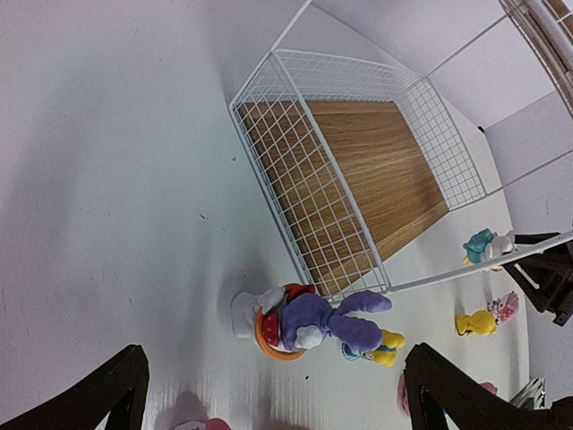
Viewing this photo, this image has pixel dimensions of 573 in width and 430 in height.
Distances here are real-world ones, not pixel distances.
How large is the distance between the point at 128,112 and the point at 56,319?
0.167m

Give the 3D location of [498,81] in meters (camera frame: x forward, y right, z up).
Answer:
(0.603, 0.576, 0.336)

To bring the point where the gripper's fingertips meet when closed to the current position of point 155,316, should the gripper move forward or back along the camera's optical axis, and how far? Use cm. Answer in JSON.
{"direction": "forward", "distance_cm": 9.2}

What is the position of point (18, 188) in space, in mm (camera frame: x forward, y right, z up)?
(159, -181, 15)

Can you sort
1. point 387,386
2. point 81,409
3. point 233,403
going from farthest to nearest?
1. point 387,386
2. point 233,403
3. point 81,409

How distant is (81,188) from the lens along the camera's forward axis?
18.6 centimetres

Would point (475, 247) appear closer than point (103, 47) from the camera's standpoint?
No

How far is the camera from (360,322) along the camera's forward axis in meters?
0.141

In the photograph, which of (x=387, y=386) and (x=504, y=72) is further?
(x=504, y=72)

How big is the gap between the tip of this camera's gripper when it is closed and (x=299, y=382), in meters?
0.154

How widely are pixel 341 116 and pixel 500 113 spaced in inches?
28.33

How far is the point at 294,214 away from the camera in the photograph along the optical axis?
24.6 centimetres

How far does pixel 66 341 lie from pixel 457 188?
58.3 centimetres

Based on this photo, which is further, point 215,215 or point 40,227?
point 215,215

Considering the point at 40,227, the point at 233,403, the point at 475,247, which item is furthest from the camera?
the point at 475,247

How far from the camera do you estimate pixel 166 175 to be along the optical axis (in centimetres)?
22.4

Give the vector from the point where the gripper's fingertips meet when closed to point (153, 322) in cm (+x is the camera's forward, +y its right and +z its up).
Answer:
(9.0, -8.3, -2.2)

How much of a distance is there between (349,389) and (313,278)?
11.2cm

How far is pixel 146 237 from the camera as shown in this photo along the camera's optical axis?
20.0cm

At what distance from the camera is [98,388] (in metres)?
0.063

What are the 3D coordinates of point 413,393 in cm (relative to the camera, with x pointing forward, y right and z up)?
(8.4, 4.6, -6.3)

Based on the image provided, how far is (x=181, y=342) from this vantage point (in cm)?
18.7

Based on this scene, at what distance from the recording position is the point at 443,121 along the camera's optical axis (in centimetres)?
57.1

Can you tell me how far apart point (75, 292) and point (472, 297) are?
51.1 centimetres

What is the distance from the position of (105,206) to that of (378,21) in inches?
21.82

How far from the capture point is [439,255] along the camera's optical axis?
38.2 cm

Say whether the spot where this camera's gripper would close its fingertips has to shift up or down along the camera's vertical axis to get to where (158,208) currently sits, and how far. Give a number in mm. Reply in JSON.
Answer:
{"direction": "up", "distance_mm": 54}
